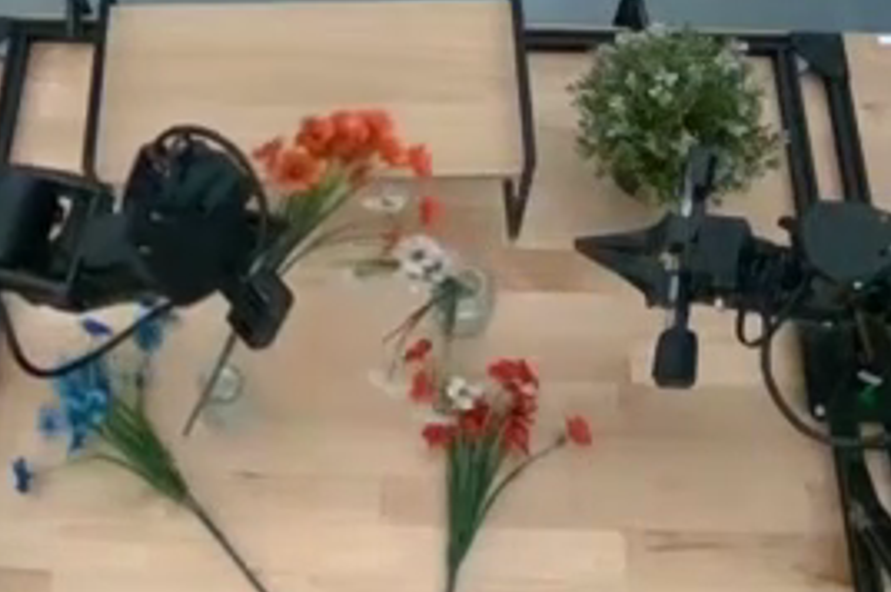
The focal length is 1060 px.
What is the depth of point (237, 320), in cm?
76.5
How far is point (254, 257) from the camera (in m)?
0.789
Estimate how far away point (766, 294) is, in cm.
79.5
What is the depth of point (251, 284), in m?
0.751
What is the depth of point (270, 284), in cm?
74.9
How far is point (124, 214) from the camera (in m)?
0.641
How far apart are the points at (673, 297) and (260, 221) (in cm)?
32.7
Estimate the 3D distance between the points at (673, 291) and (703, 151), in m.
0.111
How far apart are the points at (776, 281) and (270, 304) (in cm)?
37.9
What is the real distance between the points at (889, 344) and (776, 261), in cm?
19.7
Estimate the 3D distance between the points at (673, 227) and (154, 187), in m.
0.402
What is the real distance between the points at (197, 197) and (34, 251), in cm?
11.9
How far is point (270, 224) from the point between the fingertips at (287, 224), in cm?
2.9
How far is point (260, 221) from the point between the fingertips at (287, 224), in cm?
3.1
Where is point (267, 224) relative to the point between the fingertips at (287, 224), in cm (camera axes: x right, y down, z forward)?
-1.3, 0.0, -3.1
